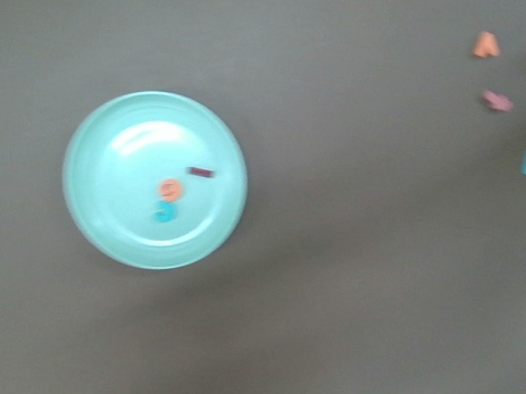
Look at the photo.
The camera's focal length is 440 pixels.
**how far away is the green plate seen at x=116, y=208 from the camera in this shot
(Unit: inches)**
Roughly 20.2 in.

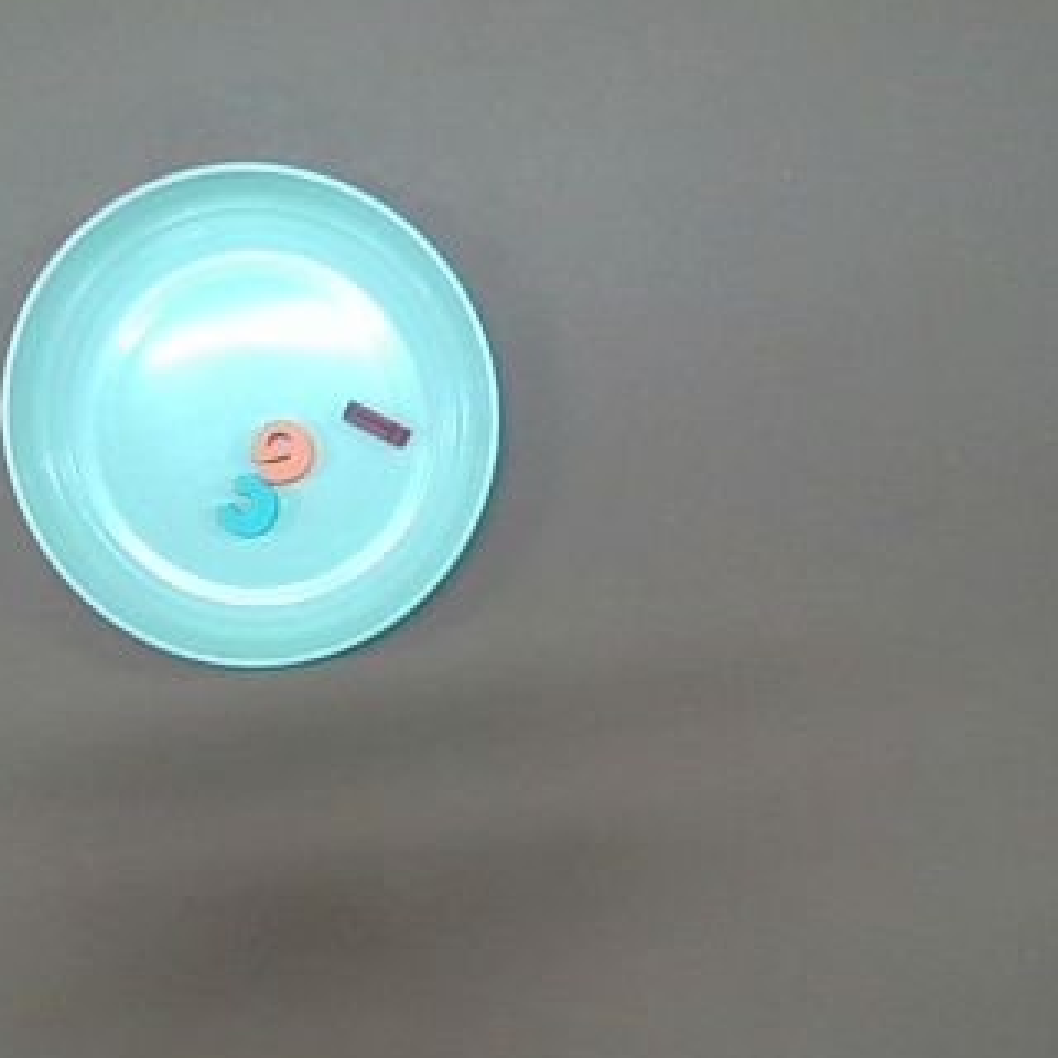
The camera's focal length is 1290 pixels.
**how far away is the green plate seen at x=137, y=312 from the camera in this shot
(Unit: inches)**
Roughly 20.3 in.

